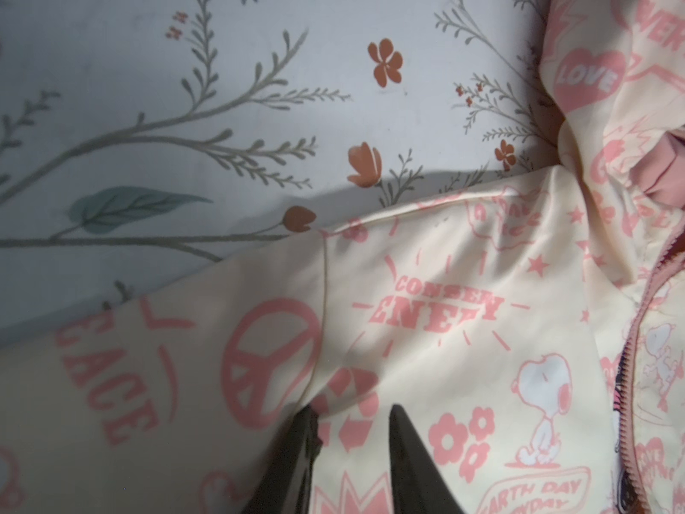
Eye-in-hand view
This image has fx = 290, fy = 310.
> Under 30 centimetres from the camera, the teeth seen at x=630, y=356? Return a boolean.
true
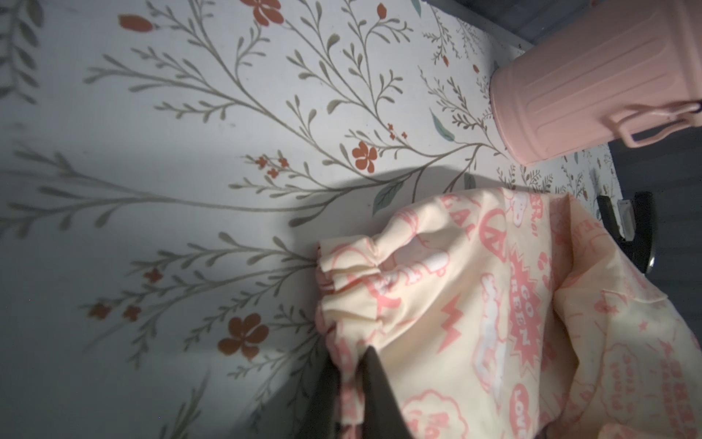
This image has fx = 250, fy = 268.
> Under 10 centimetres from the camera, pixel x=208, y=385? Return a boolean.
true
